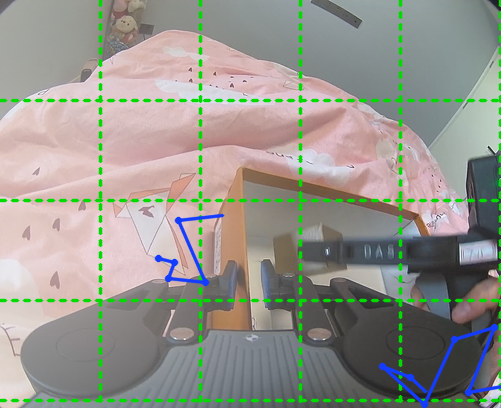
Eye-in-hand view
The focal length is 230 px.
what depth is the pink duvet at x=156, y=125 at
28.4 centimeters.

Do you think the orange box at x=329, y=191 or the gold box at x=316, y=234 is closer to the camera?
The gold box.

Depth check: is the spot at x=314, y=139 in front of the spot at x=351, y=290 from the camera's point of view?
Nope.

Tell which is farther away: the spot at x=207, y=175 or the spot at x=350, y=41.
The spot at x=350, y=41.

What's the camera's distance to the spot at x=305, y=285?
9.8 centimeters.

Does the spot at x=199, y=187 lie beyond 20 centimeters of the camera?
Yep.

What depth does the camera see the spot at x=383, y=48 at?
137.3 centimeters.

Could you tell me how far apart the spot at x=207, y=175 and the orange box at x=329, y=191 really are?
15.8 centimeters.

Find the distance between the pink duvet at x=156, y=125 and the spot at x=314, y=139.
29.4 centimeters.

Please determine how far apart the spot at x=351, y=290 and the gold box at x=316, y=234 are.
12.3 centimeters.

